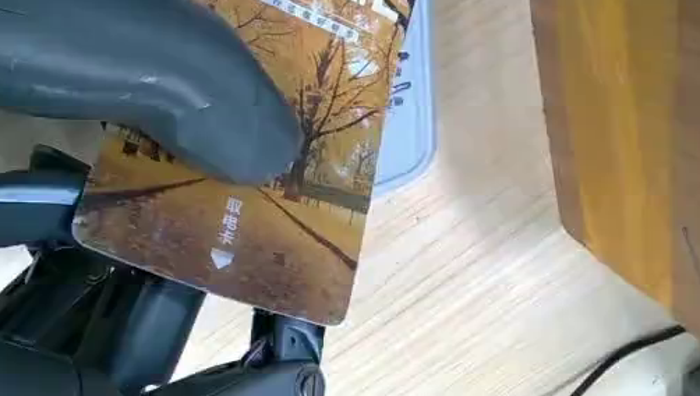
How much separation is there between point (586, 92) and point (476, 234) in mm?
65

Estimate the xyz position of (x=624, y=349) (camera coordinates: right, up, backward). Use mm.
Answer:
(136, -76, -314)

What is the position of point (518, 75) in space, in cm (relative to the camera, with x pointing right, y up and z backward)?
(5.3, 3.9, -20.4)

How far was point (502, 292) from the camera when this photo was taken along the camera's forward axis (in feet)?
0.83

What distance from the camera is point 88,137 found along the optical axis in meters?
0.17

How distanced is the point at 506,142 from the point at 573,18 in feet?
0.16

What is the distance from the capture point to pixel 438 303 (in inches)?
9.52

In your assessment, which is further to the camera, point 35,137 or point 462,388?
point 462,388

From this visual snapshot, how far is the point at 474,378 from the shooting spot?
277 millimetres

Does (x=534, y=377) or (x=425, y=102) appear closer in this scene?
(x=425, y=102)

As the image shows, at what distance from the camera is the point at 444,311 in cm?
24.5

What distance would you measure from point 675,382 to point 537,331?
5.30 inches

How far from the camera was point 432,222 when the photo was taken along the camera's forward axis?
220mm

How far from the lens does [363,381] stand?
0.25 meters

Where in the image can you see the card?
(290,244)

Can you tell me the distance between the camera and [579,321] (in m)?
0.29
